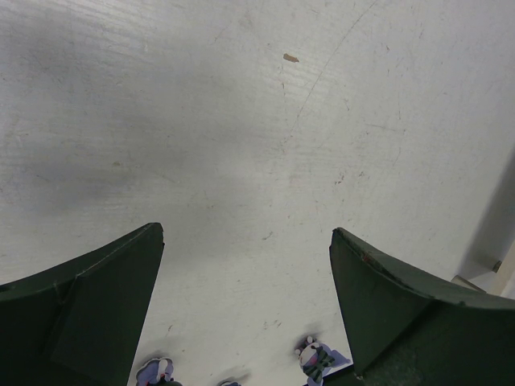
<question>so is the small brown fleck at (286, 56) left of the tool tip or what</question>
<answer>No</answer>
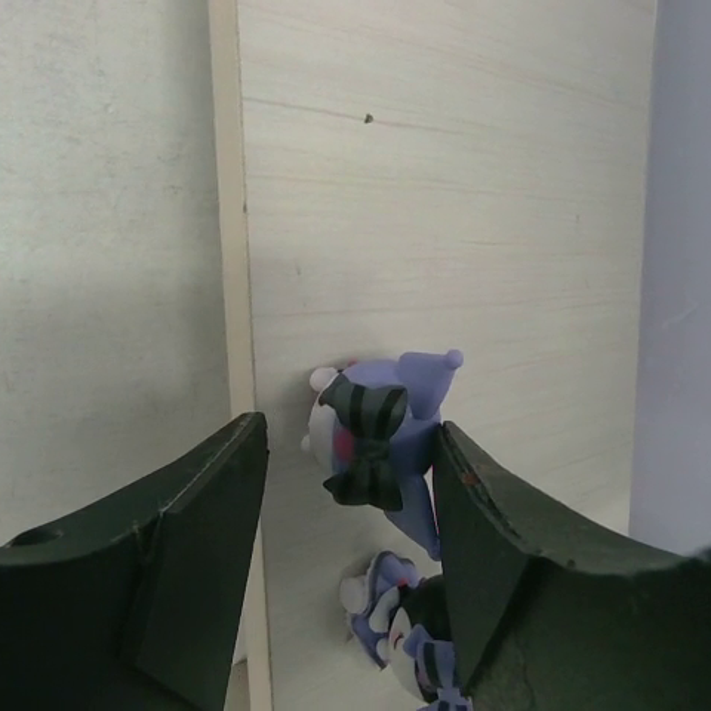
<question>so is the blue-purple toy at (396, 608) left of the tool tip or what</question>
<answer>No</answer>
